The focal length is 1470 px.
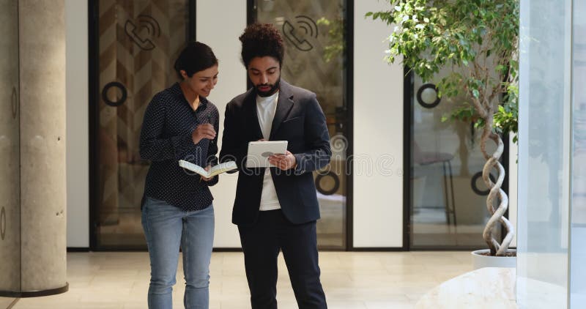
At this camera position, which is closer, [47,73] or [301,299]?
[301,299]

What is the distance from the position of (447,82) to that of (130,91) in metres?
3.54

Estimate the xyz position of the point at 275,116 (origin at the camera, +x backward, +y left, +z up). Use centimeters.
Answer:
(-605, 7, 16)

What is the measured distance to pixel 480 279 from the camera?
6004 mm

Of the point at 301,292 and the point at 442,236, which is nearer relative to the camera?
the point at 301,292

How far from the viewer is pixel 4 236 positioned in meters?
9.43

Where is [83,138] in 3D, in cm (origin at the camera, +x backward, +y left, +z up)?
(-1387, 199, 16)

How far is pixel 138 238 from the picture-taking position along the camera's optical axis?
14117 millimetres

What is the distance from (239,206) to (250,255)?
0.21 metres

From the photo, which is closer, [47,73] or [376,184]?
[47,73]

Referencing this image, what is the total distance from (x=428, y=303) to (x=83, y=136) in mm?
8775

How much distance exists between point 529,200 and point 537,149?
14cm

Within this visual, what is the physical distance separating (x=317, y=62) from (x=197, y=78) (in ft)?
26.0

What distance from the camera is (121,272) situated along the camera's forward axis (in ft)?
39.5

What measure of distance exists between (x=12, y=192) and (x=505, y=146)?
592 cm

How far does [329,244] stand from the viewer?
14312 millimetres

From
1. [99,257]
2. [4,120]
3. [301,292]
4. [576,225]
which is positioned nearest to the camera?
[576,225]

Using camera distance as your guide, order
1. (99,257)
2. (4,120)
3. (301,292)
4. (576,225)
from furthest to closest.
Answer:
(99,257) > (4,120) > (301,292) > (576,225)

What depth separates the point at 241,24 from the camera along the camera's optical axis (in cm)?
1395

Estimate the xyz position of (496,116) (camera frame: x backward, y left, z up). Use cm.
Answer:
(-1060, -147, 27)

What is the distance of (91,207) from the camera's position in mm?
13945

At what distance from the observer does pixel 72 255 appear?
532 inches

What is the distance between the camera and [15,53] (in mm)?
9773
